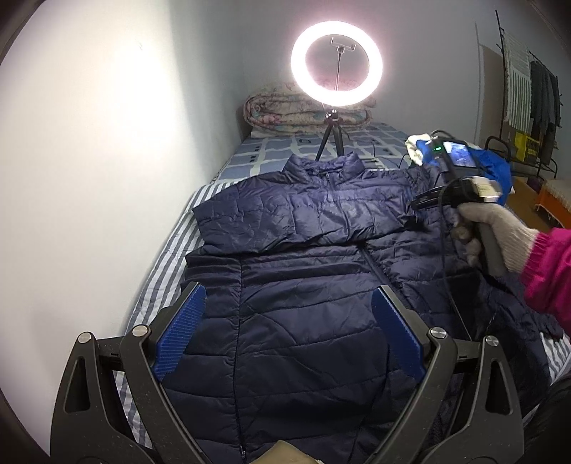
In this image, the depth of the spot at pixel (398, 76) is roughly 1098 mm.
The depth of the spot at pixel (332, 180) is 569 mm.
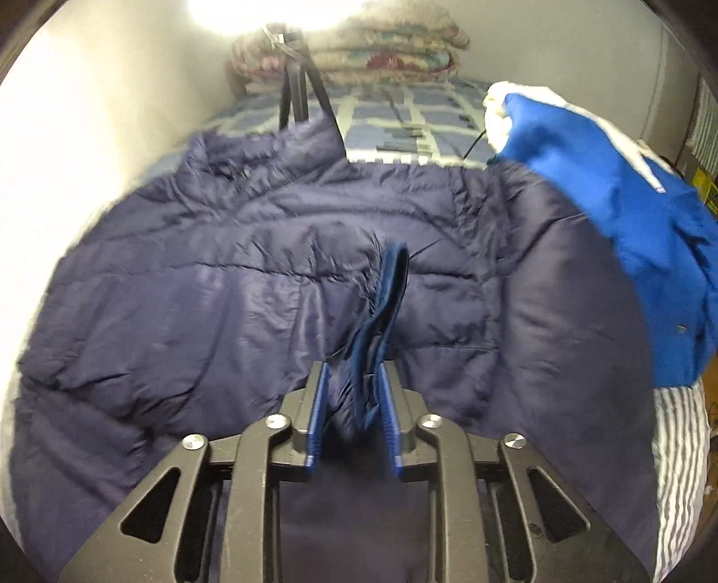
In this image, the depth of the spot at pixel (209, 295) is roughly 178 mm.
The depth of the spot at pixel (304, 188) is 238 mm.
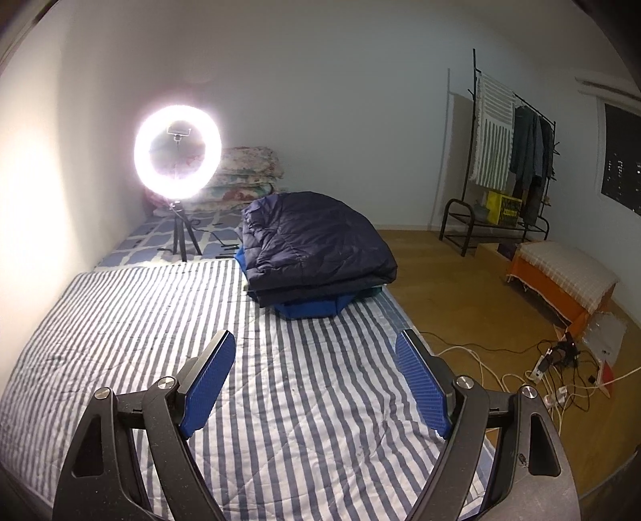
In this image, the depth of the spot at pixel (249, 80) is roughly 1254 mm.
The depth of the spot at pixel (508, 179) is 1481 mm.
